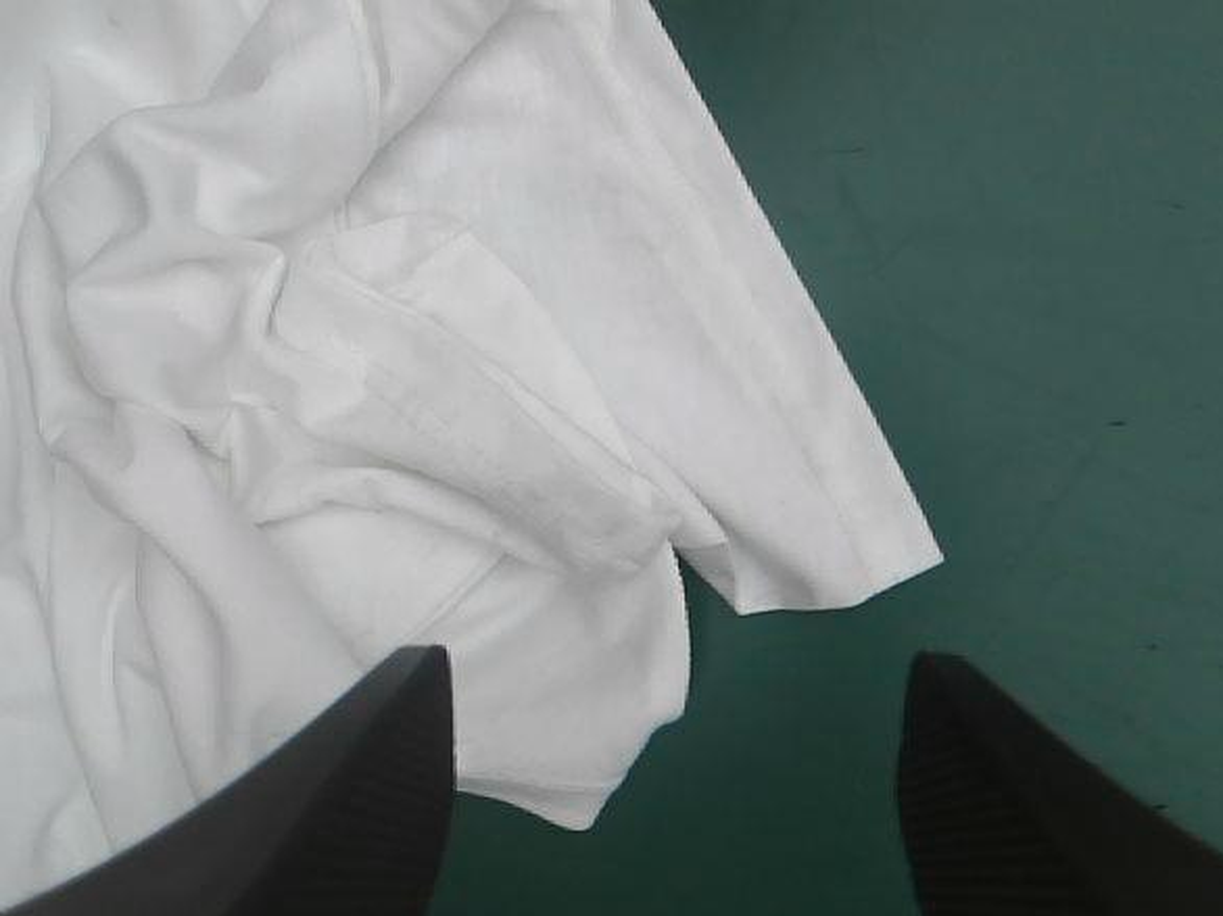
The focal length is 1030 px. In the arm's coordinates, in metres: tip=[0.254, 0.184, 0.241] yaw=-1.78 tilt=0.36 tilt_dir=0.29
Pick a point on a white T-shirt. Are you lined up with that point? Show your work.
White T-shirt: pixel (410, 324)
Where the gripper would land: (767, 551)
Gap right in the image ≈ -0.091 m
Gap up in the image ≈ 0.056 m
Image right, in the arm's axes = (cos(yaw), sin(yaw)) = (cos(-1.78), sin(-1.78)) = (-0.208, -0.978)
Image up, in the arm's axes = (-sin(yaw), cos(yaw)) = (0.978, -0.208)
Move = gap right · image right + gap up · image up = -0.091 · (-0.208, -0.978) + 0.056 · (0.978, -0.208) = (0.074, 0.077) m
Target = tip + move = (0.254, 0.184) + (0.074, 0.077) = (0.328, 0.261) m
Distance to move = √(0.074² + 0.077²) = 0.107 m
Lined up (within 0.02 m)? 0.107 ≥ 0.02, so no
